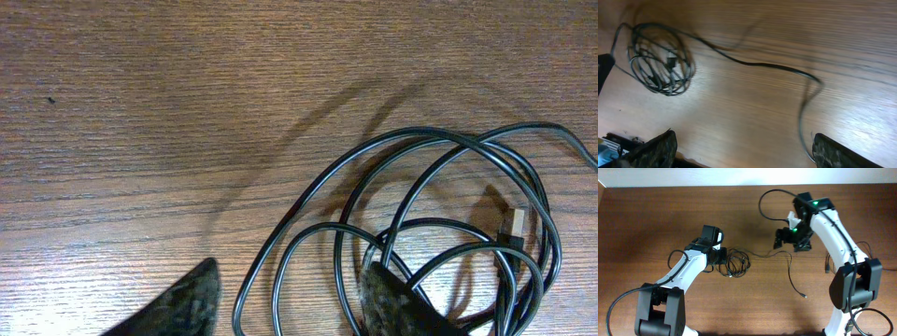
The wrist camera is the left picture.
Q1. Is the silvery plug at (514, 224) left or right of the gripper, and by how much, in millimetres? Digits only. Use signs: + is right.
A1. 99

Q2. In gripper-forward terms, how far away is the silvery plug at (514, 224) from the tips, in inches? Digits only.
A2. 1.6

